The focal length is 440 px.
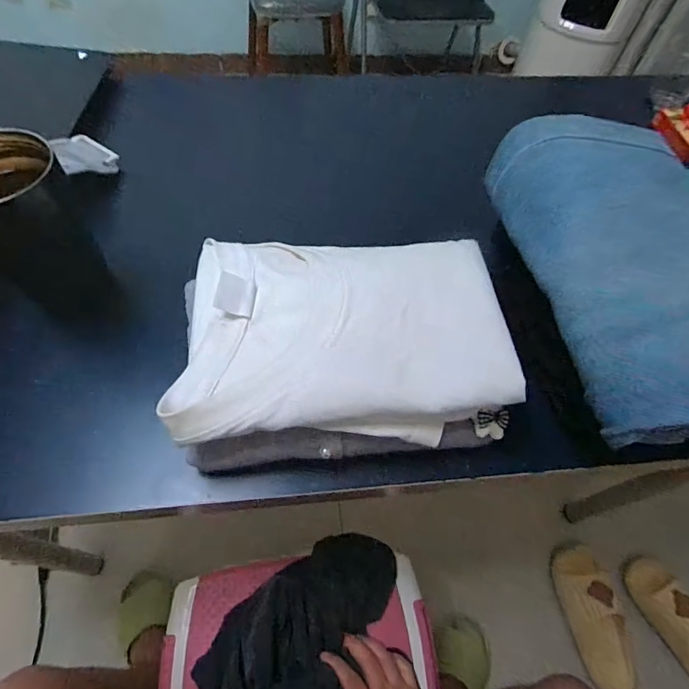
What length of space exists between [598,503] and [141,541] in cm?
103.5

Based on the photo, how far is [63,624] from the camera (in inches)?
35.02

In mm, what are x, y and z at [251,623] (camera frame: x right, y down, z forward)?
(-100, 301, 477)

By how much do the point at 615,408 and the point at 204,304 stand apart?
29.9 centimetres

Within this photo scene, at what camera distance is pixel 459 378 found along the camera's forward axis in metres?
0.310

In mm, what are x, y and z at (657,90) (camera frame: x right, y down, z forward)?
(466, -379, 658)

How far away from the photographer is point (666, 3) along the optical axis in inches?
53.81

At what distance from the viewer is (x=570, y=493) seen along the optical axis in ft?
3.342

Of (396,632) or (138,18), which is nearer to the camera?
(396,632)

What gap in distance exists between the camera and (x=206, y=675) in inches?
18.71

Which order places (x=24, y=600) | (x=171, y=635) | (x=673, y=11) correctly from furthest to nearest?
(x=673, y=11), (x=24, y=600), (x=171, y=635)

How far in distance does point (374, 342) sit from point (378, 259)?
8.8cm

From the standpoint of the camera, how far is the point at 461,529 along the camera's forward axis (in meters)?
0.984

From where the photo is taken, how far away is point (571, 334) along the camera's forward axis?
12.38 inches

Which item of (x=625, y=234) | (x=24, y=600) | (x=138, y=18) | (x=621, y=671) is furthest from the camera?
(x=138, y=18)

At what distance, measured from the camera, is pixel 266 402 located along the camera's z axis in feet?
0.988

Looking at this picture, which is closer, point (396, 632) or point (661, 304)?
point (661, 304)

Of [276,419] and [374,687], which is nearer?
[276,419]

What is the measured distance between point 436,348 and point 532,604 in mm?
905

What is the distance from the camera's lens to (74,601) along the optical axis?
91.1 cm

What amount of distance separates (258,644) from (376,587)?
15.1 centimetres

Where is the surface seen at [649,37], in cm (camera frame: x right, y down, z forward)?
(99.2, -99.9, 143.4)

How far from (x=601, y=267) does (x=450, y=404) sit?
0.141 meters
